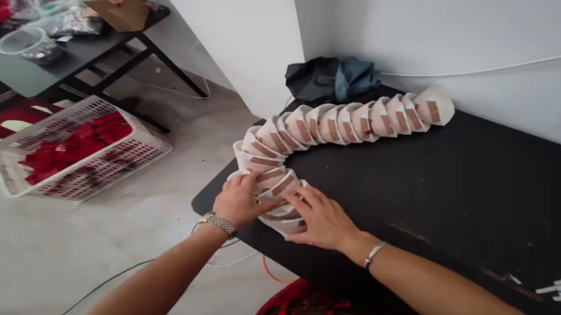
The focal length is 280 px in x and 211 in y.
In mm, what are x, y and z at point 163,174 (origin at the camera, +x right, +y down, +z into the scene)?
(-607, 106, 1533)

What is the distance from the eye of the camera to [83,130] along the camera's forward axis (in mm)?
1609

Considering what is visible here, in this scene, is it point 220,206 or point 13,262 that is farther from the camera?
point 13,262

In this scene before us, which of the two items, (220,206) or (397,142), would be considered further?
(397,142)

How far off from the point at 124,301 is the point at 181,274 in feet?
0.237

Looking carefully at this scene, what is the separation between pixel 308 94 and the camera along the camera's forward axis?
2.063 ft

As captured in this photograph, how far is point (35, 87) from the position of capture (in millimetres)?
925

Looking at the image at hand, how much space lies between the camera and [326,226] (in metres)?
0.474

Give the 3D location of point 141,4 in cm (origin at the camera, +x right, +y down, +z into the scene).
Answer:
(-46.6, -69.3, 90.5)

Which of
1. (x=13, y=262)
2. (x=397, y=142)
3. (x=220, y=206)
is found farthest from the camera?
(x=13, y=262)

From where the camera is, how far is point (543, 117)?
0.563m

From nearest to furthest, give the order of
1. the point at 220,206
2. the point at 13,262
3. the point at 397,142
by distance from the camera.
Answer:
1. the point at 220,206
2. the point at 397,142
3. the point at 13,262

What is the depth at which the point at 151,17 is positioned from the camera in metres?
0.940

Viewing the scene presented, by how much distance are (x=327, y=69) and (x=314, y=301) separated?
59.0 cm

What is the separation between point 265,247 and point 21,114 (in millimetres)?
1736

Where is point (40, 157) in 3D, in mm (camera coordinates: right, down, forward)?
(-1210, -14, 1522)

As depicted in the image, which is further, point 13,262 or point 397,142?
point 13,262

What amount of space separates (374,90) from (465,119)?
0.806ft

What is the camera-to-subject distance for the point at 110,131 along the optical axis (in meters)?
1.481

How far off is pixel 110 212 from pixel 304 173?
4.297ft

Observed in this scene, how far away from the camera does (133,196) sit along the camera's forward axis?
1.515 m

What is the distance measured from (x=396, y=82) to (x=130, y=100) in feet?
5.433

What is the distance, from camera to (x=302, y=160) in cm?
65.2
